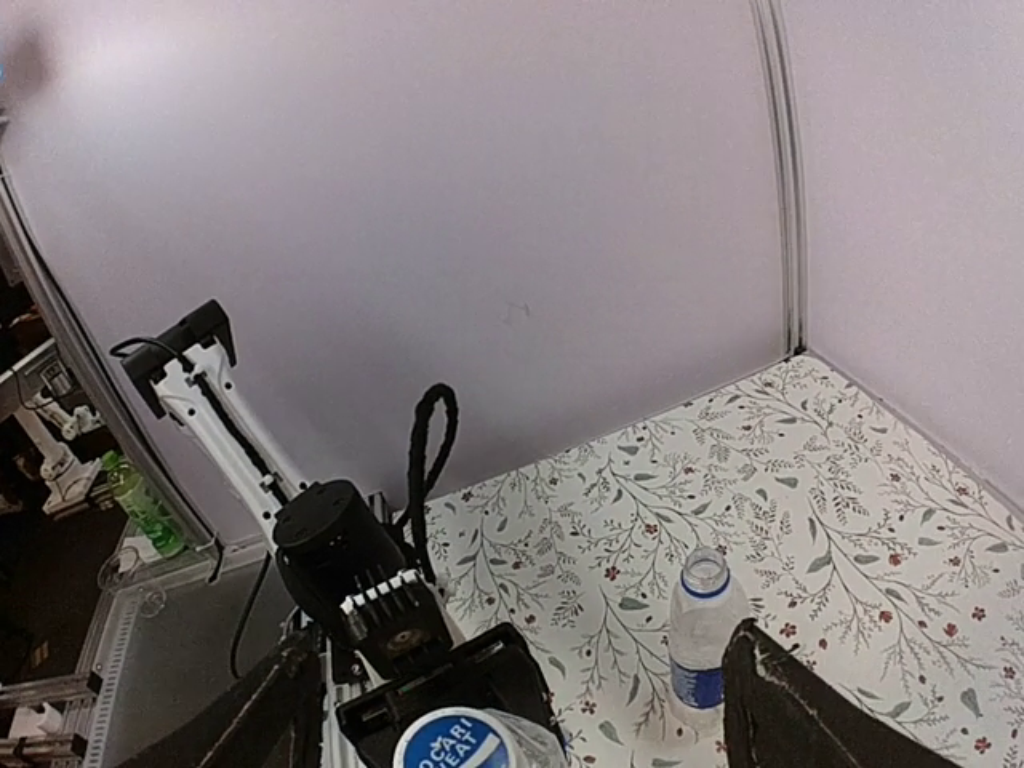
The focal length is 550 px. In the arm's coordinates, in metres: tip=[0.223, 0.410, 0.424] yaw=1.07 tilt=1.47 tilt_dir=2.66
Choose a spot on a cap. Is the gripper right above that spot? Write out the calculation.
Cap: at (466, 746)
Going straight down, the gripper lands: below the image
Error right in the image: about -0.020 m
Error up in the image: about -0.007 m, ignoring height (the point only appears above the landing spot because of the viewpoint)
Image right, in the arm's axes = (cos(yaw), sin(yaw)) = (cos(1.07), sin(1.07)) = (0.480, 0.877)
Image up, in the arm's axes = (-sin(yaw), cos(yaw)) = (-0.877, 0.480)
Move = error right * image right + error up * image up = -0.020 * (0.480, 0.877) + (-0.007) * (-0.877, 0.480) = (-0.003, -0.021) m
Goal = tip + move = (0.223, 0.410) + (-0.003, -0.021) = (0.220, 0.389) m
Length of the move = sqrt((-0.003)^2 + (-0.021)^2) = 0.021 m
Lined up (within 0.02 m)? 0.021 >= 0.02, so no
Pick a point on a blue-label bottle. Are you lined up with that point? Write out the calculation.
Blue-label bottle: at (703, 636)
Going straight down, the gripper lands: below the image
Error right in the image: about 0.063 m
Error up in the image: about 0.127 m
Image right, in the arm's axes = (cos(yaw), sin(yaw)) = (cos(1.07), sin(1.07)) = (0.480, 0.877)
Image up, in the arm's axes = (-sin(yaw), cos(yaw)) = (-0.877, 0.480)
Move = error right * image right + error up * image up = 0.063 * (0.480, 0.877) + 0.127 * (-0.877, 0.480) = (-0.081, 0.116) m
Goal = tip + move = (0.223, 0.410) + (-0.081, 0.116) = (0.142, 0.526) m
Length of the move = sqrt((-0.081)^2 + 0.116^2) = 0.141 m
Lined up (within 0.02 m)? 0.141 >= 0.02, so no
